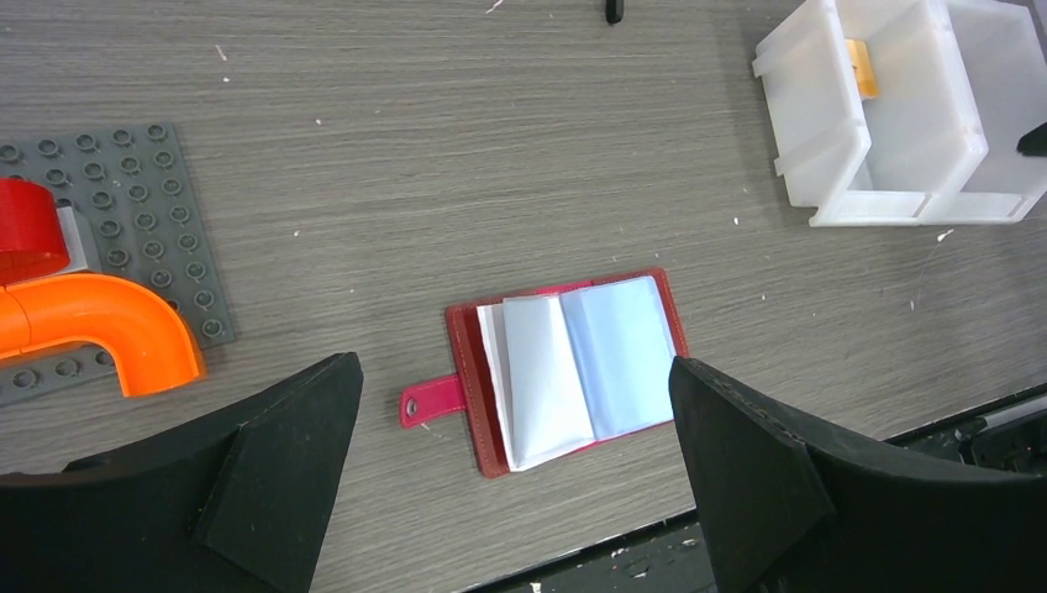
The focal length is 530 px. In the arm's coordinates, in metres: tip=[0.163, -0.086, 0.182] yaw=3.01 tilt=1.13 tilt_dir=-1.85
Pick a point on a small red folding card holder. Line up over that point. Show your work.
Small red folding card holder: at (459, 392)
Where the gripper would land: (424, 396)
Gap right in the image ≈ 0.021 m
Gap up in the image ≈ 0.004 m
Image right, in the arm's axes = (cos(yaw), sin(yaw)) = (cos(3.01), sin(3.01)) = (-0.991, 0.131)
Image up, in the arm's axes = (-sin(yaw), cos(yaw)) = (-0.131, -0.991)
Move = gap right · image right + gap up · image up = 0.021 · (-0.991, 0.131) + 0.004 · (-0.131, -0.991) = (-0.021, -0.001) m
New position = tip + move = (0.163, -0.086) + (-0.021, -0.001) = (0.142, -0.087) m
Length of the move = √((-0.021)² + (-0.001)²) = 0.021 m
Already lined up (within 0.02 m)? 0.021 ≥ 0.02, so no
